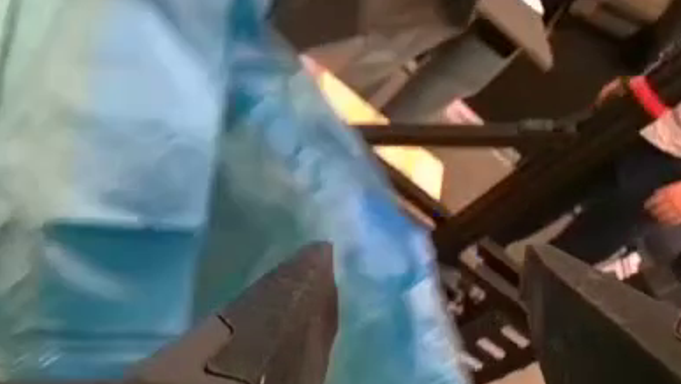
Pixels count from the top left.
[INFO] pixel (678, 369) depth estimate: 2.3 inches
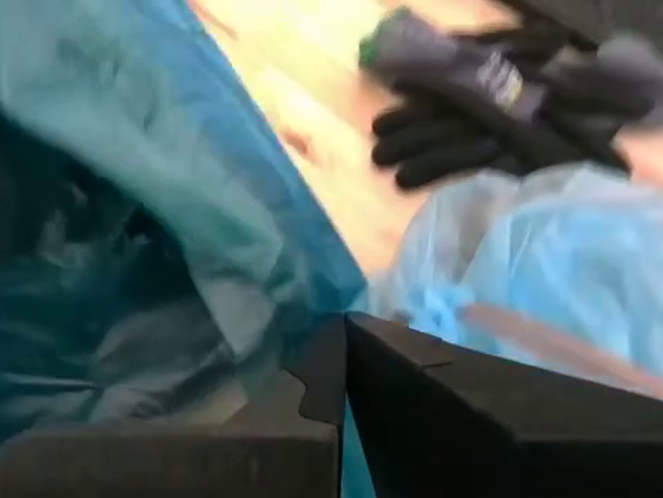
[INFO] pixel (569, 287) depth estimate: 6.9 inches
